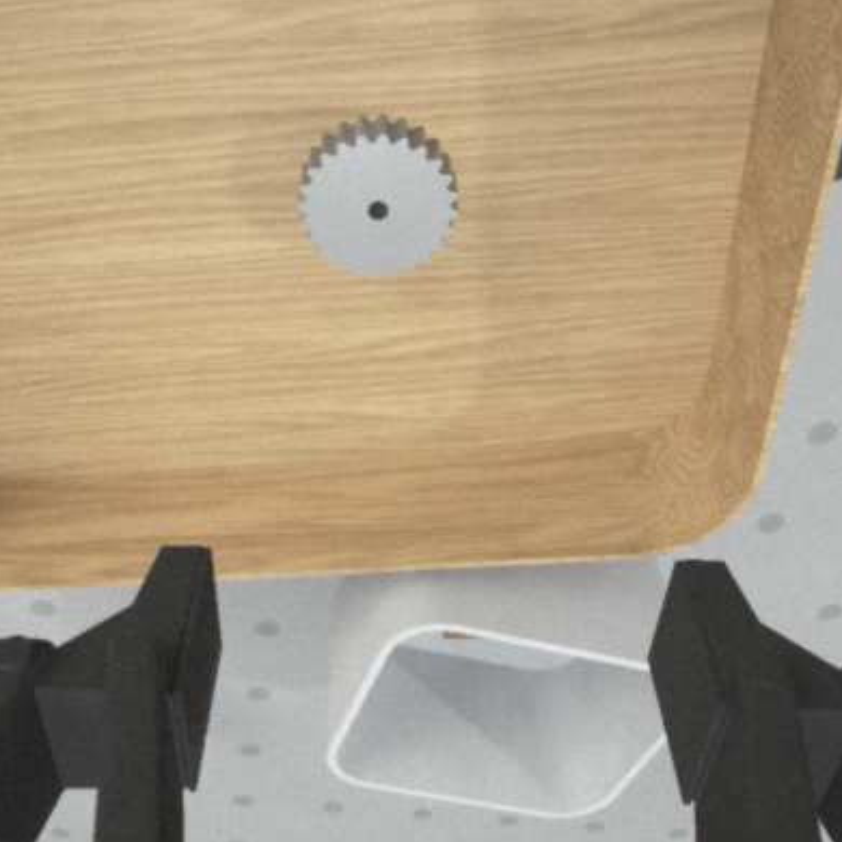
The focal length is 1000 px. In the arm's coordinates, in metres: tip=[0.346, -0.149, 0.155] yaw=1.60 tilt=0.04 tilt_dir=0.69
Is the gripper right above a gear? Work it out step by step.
Gear: pixel (378, 197)
Spot straight below the gripper: (404, 108)
Offset right in the image ~ -0.007 m
Offset up in the image ~ -0.021 m
Image right, in the arm's axes = (cos(yaw), sin(yaw)) = (cos(1.60), sin(1.60)) = (-0.029, 1.000)
Image up, in the arm's axes = (-sin(yaw), cos(yaw)) = (-1.000, -0.029)
Move = offset right * image right + offset up * image up = -0.007 * (-0.029, 1.000) + (-0.021) * (-1.000, -0.029) = (0.021, -0.006) m
Goal = tip + move = (0.346, -0.149) + (0.021, -0.006) = (0.367, -0.155) m
Distance to move = sqrt(0.021**2 + (-0.006)**2) = 0.022 m
Lined up (within 0.02 m)? 0.022 >= 0.02, so no
